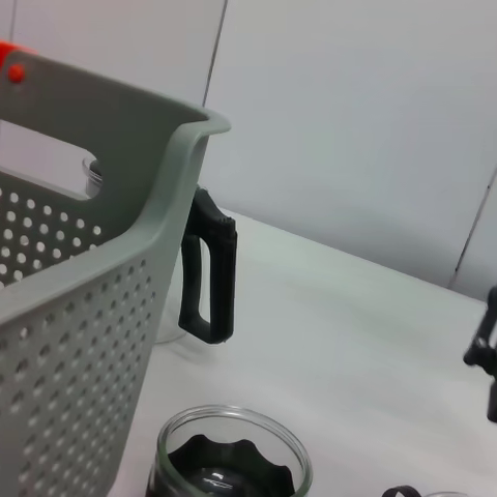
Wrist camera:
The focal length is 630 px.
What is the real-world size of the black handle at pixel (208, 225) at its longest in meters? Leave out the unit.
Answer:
0.105
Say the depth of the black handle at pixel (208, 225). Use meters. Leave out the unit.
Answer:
0.435
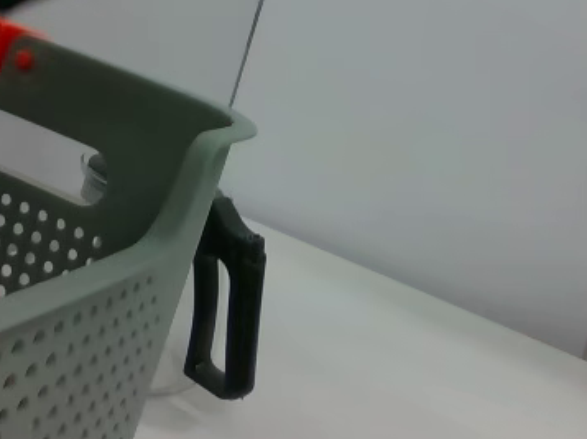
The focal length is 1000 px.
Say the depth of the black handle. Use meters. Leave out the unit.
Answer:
0.542
